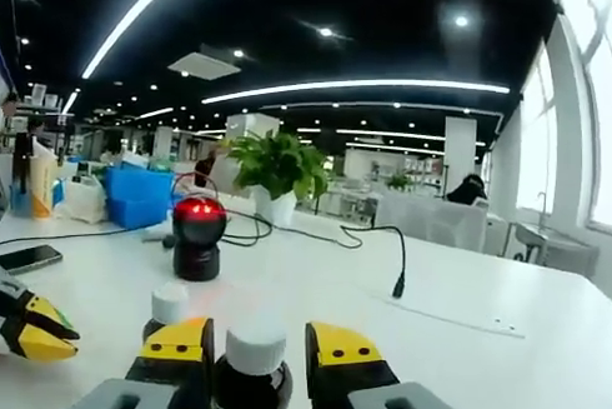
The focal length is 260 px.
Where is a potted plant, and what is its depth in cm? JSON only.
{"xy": [282, 169], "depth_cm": 82.3}
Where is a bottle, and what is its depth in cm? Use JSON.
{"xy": [251, 380], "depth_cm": 10.8}
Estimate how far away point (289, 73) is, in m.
4.113
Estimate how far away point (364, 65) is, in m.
3.419
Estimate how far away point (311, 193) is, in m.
0.854
